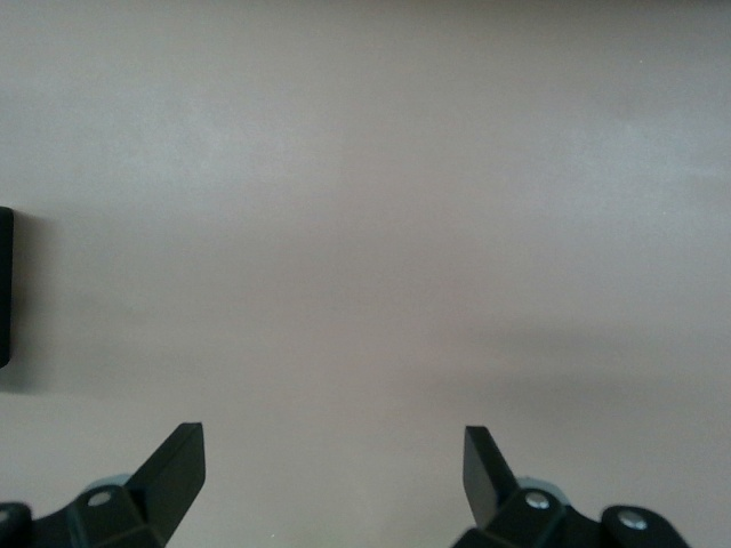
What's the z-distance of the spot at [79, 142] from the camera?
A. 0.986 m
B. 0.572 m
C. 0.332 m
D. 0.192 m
B.
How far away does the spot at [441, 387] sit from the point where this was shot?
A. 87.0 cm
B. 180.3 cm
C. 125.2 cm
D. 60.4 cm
D.
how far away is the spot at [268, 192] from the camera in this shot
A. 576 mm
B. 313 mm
A.
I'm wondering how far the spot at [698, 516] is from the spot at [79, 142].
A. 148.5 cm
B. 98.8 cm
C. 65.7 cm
B.
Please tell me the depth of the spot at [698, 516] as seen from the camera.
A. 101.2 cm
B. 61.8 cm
B.
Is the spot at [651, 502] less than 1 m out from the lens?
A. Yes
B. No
A.
